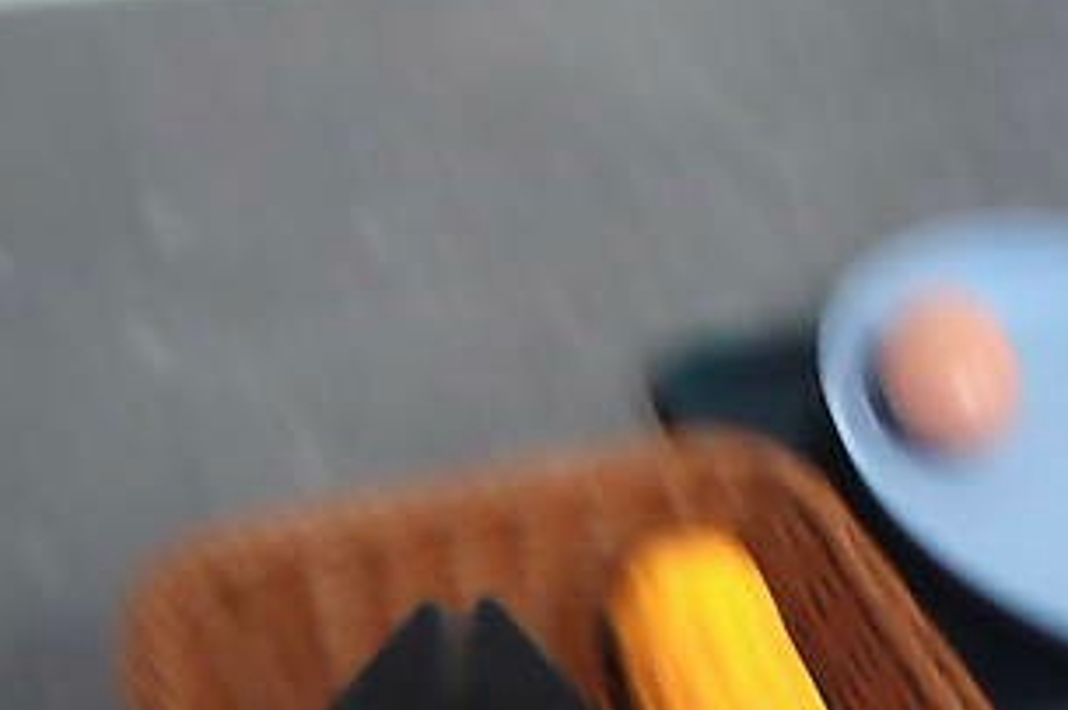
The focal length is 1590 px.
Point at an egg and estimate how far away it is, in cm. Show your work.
Position in the image: (950, 386)
Edge pixels: (914, 303), (986, 447)
Span in pixels = √((986 - 914)² + (447 - 303)²) = 161 px
Physical span ≈ 5.3 cm
Depth = focal length × physical span / span in pixels = 1590 × 5.3 / 161 = 52.3 cm
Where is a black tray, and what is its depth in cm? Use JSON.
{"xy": [751, 382], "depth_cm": 57.2}
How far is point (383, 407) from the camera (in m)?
0.560
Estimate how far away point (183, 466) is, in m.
0.533
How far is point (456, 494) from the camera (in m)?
0.436
